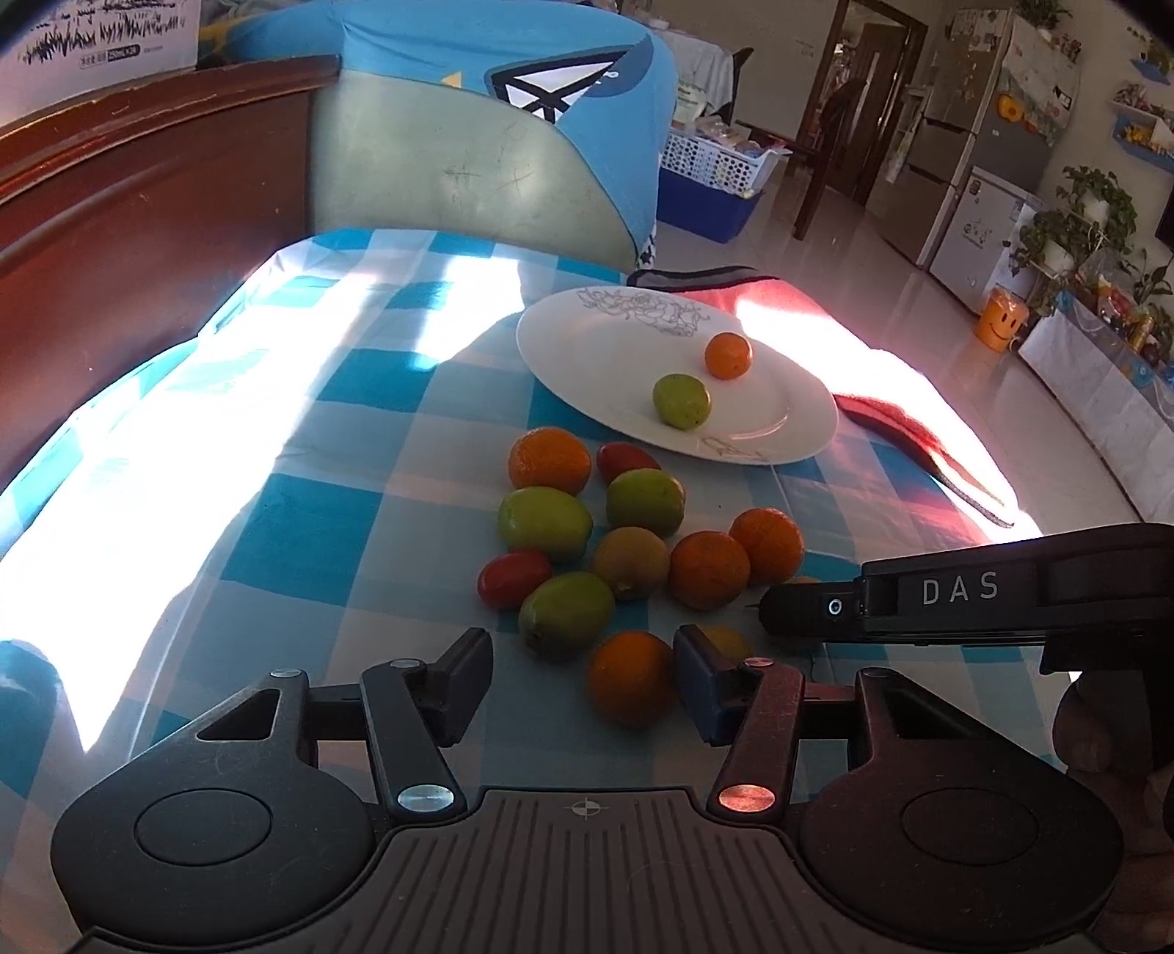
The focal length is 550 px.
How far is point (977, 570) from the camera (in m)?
0.094
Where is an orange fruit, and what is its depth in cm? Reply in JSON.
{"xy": [633, 676], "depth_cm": 16.0}
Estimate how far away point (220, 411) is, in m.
0.239
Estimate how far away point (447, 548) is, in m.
0.209
